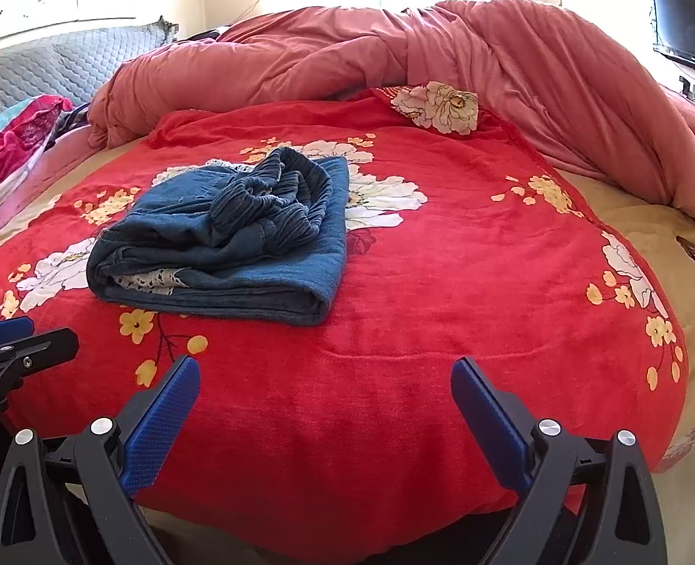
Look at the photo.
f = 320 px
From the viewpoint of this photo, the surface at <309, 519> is 120 mm away.
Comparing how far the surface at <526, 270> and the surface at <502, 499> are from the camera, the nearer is the surface at <502, 499>.
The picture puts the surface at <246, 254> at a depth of 192 mm.
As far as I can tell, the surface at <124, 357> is 161 mm from the camera.
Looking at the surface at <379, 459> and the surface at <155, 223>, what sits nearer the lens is the surface at <379, 459>.
